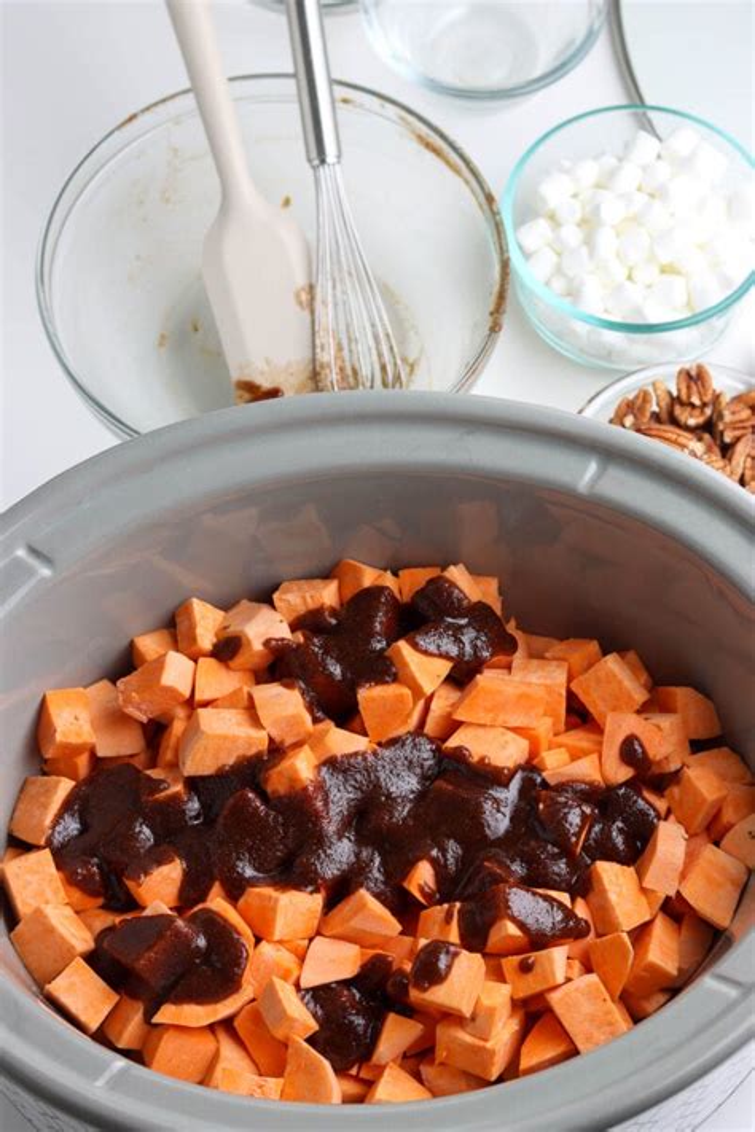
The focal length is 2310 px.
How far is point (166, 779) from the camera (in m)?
0.904
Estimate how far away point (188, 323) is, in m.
1.112
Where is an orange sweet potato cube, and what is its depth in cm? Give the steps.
Location: (500, 701)
Opposite edges: (459, 701), (545, 702)
Size in pixels = √((545 − 459)² + (702 − 701)²) = 86 px
Physical size ≈ 3.4 cm
Distance = focal length × physical size / size in pixels = 2310 × 3.4 / 86 = 91.3 cm
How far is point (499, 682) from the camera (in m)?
0.904
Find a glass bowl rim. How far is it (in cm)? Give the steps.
Location: (252, 78)
Opposite edges: (39, 247), (497, 209)
Size in pixels = √((497 − 39)² + (247 − 209)²) = 460 px
Physical size ≈ 21.4 cm
Distance = focal length × physical size / size in pixels = 2310 × 21.4 / 460 = 107.5 cm
